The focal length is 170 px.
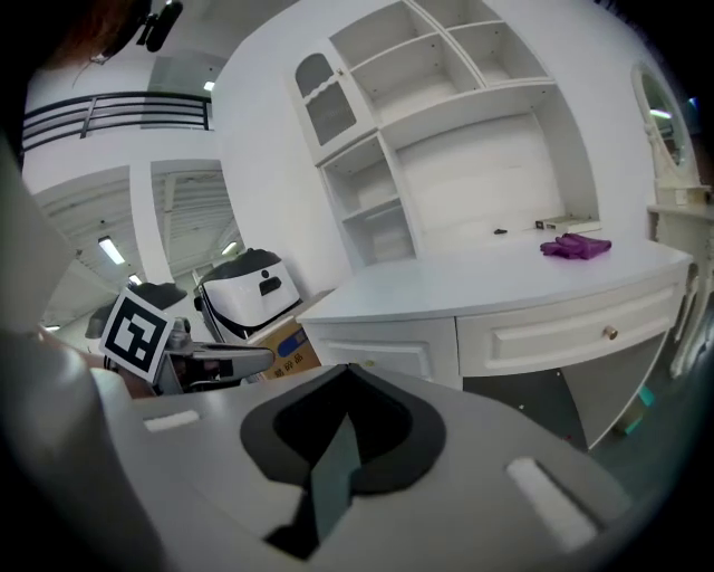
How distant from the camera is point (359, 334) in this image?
1.176 ft

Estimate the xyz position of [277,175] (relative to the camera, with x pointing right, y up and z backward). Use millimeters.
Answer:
(-554, 780, -1021)

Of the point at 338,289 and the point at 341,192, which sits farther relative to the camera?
the point at 341,192

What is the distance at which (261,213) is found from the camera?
124.5cm

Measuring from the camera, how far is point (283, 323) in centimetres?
70.0

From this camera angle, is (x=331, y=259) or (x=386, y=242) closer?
(x=386, y=242)

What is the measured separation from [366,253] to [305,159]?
0.714m

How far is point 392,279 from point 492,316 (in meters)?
0.300

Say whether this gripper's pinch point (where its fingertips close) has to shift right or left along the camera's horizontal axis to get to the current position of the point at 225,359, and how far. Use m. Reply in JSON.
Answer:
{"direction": "left", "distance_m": 0.130}

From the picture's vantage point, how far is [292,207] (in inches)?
41.35

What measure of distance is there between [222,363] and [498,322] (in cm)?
36.9

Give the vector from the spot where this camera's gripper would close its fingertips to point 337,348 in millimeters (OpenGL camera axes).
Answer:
(-37, -110, -309)

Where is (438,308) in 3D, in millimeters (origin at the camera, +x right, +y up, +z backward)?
(137, -39, -254)

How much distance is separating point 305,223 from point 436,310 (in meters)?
1.018

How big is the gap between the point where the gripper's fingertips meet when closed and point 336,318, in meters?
0.270

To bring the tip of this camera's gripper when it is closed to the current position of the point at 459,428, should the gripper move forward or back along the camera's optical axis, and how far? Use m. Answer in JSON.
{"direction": "back", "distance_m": 0.065}

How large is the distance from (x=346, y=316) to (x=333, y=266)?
72.9cm

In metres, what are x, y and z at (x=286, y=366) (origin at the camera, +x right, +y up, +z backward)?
(-0.293, -0.352, -0.650)

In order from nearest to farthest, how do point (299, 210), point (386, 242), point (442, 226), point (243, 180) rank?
point (442, 226) < point (386, 242) < point (299, 210) < point (243, 180)

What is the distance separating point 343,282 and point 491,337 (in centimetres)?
88.7

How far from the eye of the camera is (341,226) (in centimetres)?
67.4

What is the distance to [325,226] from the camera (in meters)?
0.974

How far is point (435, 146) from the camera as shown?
0.569 metres

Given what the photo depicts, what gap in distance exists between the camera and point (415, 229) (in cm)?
57.4

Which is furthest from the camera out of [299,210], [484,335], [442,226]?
[299,210]

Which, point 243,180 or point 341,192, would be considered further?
point 243,180

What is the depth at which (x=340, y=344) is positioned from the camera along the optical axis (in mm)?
410
